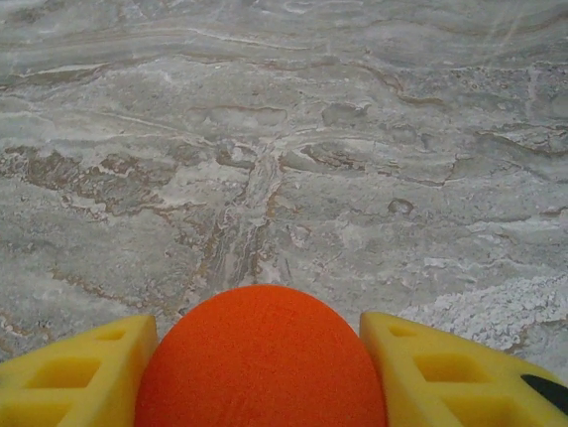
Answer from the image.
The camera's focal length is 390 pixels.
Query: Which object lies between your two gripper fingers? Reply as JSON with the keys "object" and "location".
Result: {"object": "orange rounded object", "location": "between the two yellow gripper fingers"}
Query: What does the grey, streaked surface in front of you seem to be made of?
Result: It seems to be made of stone or stone-look tile, with a marbled pattern.
Query: how much distance between gripper fingers and the spot at <261, 361>
(in inches) Tell me briefly.
Result: Around 0.7 inches, I'd say.
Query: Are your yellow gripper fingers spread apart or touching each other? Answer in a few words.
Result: Spread apart
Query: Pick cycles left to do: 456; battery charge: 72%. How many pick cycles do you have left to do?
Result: I have 456 pick cycles left to do.
